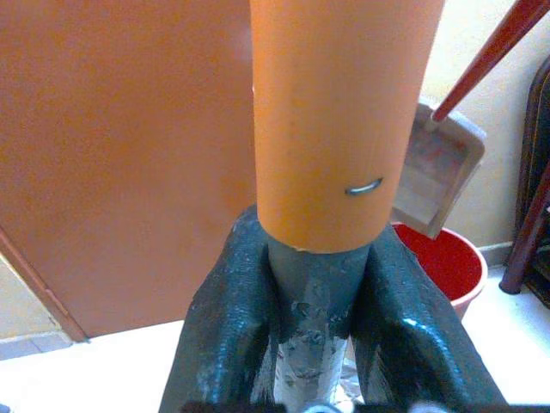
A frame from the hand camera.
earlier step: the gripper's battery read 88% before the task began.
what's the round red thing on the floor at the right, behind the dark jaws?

it looks like a red bucket or bin.

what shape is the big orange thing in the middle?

a cylinder, like a tube

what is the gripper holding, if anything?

an orange cylinder with a grey end

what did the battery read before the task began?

88%

How far back from the spot at pixel (143, 85) is the spot at pixel (30, 346) along the optical axis (inches)? Use a full sentence.

Behind the spot at pixel (143, 85), at a greater camera distance, sits the spot at pixel (30, 346), by 13.2 inches.

